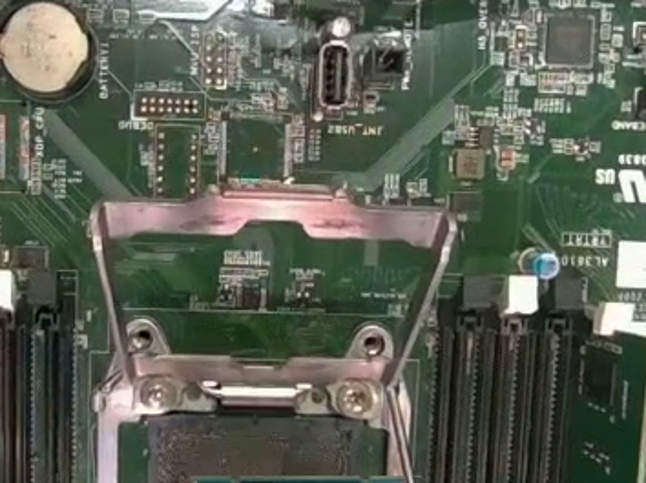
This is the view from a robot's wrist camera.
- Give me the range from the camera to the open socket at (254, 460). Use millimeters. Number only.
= 171
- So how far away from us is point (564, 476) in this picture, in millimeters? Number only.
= 180
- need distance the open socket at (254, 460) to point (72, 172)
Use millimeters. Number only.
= 82
